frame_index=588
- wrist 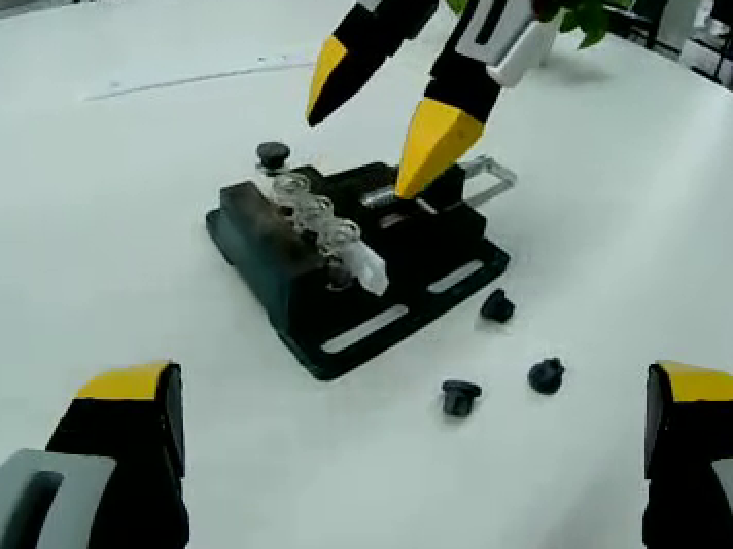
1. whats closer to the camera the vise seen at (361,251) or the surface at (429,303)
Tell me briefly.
The vise seen at (361,251) is closer.
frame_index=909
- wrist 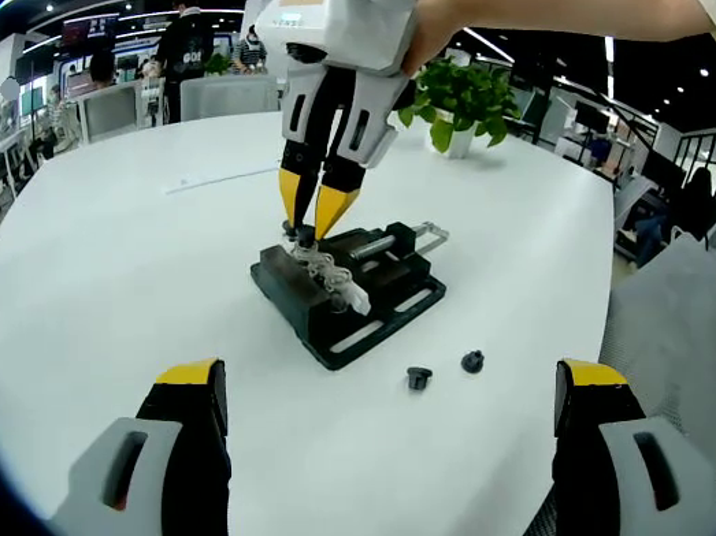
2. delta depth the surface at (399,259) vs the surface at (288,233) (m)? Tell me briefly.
My estimate is 0.052 meters.
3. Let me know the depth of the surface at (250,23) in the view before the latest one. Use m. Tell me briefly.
Its depth is about 0.657 meters.
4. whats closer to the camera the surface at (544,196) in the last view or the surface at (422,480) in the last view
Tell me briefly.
I'd say the surface at (422,480) in the last view.
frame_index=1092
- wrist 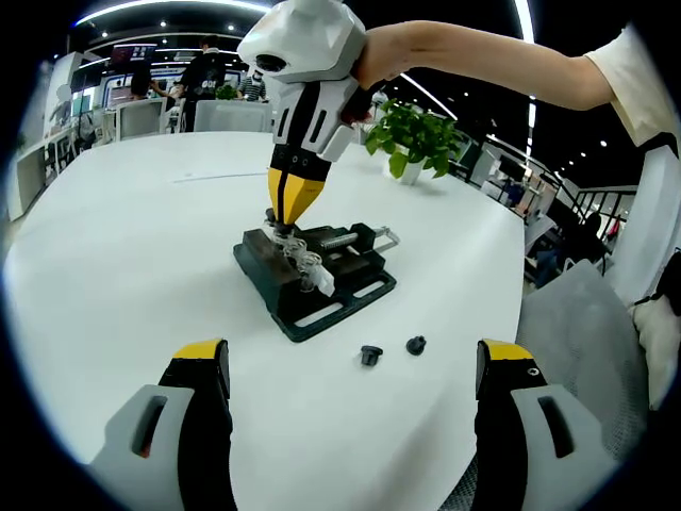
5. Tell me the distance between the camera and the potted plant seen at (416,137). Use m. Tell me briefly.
0.682 meters.
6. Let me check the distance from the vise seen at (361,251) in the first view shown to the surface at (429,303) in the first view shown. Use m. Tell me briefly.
roughly 0.059 meters
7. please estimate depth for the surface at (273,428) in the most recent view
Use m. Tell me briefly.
Depth: 0.107 meters.
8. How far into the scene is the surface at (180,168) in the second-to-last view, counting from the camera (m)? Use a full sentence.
The camera is 0.484 meters from the surface at (180,168) in the second-to-last view.
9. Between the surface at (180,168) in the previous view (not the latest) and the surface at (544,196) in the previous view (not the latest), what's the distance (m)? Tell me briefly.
Roughly 0.878 meters.
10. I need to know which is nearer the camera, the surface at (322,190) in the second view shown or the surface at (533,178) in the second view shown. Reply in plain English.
The surface at (322,190) in the second view shown, it seems.
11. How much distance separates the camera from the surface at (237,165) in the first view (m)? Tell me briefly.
Maybe 0.330 meters.
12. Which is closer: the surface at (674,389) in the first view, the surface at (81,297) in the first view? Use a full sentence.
The surface at (674,389) in the first view is closer to the camera.
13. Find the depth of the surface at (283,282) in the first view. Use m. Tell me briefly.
0.200 meters.
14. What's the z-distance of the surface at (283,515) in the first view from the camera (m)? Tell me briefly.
Its depth is about 0.156 meters.
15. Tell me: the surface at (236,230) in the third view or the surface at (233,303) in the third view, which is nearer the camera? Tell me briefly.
I'd say the surface at (233,303) in the third view.
